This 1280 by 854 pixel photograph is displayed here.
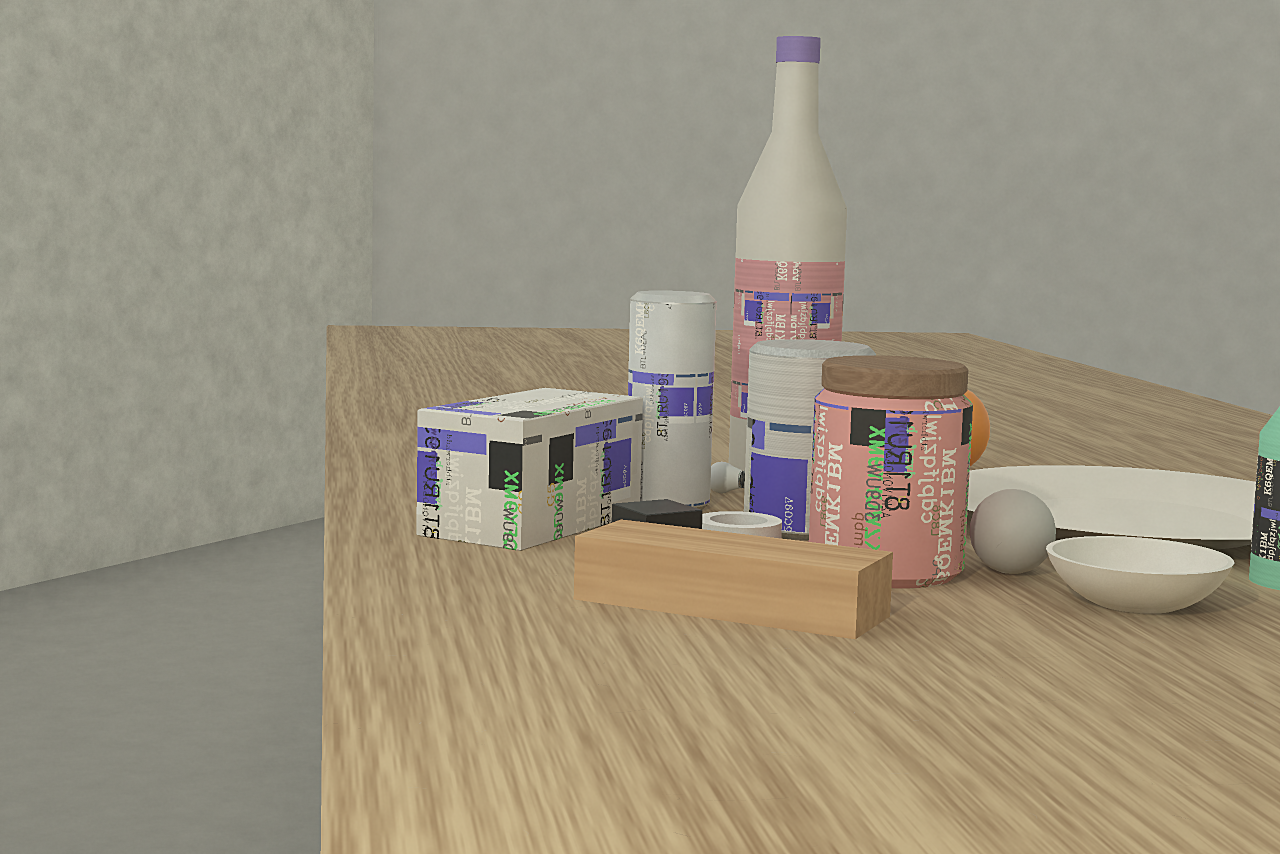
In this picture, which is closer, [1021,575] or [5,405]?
[1021,575]

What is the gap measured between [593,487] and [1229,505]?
415mm

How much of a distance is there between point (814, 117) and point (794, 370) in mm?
278

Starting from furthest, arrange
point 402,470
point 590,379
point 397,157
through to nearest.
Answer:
point 397,157 > point 590,379 > point 402,470

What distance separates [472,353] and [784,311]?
0.855 metres

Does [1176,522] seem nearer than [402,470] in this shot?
Yes

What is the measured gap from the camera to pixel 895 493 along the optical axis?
0.923 meters

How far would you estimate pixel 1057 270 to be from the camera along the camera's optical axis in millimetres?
3891

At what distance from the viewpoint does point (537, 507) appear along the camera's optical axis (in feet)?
3.320

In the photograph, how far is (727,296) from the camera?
429.8cm

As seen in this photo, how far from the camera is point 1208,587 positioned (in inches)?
34.73

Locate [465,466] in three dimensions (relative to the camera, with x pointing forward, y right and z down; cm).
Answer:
(101.3, -9.7, 2.2)

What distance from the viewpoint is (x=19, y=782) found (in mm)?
2686

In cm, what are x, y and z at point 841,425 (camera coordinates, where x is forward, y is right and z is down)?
(93.1, 10.3, -0.1)

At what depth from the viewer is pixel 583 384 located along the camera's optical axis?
1.780 meters

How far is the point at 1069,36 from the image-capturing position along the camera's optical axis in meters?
3.824

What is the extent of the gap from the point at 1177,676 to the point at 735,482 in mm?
444
